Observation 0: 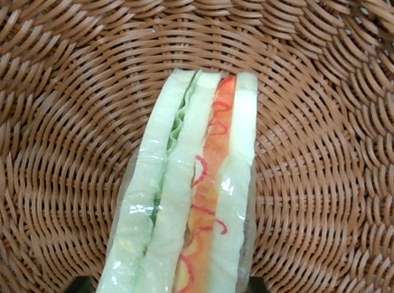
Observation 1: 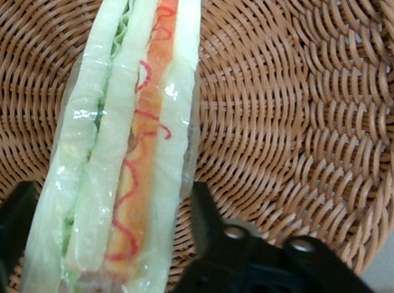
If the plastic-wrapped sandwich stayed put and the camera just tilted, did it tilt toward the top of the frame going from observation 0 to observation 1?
no

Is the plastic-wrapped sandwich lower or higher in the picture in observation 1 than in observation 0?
higher

